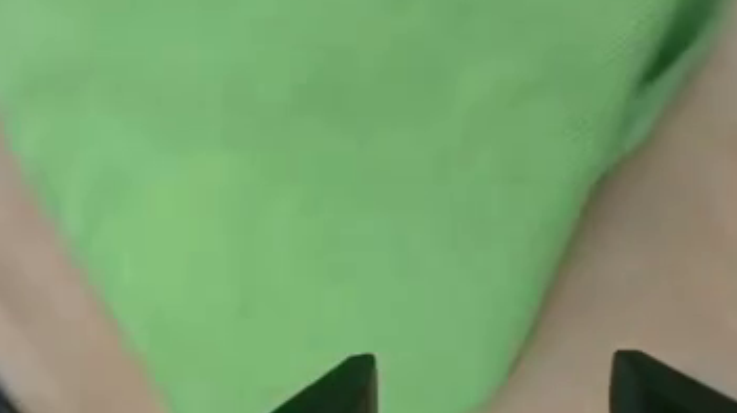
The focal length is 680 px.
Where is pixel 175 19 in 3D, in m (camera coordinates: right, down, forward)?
(-0.068, -0.066, 0.254)

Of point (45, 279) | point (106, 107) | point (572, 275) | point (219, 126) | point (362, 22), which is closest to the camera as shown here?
point (572, 275)

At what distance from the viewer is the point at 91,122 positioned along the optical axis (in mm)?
292

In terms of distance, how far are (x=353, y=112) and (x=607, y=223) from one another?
0.284ft

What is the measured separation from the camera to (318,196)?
23.5 centimetres

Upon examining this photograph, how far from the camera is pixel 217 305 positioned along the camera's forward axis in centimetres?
27.2

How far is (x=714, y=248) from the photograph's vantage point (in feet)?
0.55

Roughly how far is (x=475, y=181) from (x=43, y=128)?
20.6 cm

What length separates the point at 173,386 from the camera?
299 millimetres

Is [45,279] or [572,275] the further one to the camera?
[45,279]

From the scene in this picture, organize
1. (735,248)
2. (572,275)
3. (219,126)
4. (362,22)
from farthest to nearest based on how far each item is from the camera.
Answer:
1. (219,126)
2. (362,22)
3. (572,275)
4. (735,248)

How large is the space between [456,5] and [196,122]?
0.11m

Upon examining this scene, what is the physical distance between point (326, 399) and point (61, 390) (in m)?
0.31

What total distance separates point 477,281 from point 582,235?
0.04 meters

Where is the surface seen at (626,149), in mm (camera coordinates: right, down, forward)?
(68, -15, 175)

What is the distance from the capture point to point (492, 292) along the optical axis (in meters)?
0.20

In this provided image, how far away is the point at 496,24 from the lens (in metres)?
0.19

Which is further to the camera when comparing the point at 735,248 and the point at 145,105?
the point at 145,105

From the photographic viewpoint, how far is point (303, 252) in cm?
24.3

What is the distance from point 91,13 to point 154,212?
0.08 metres

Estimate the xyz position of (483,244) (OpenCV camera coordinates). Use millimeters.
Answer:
(35, 12, 204)

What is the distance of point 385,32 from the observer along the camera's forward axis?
0.684ft

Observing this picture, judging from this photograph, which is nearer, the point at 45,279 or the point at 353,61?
the point at 353,61
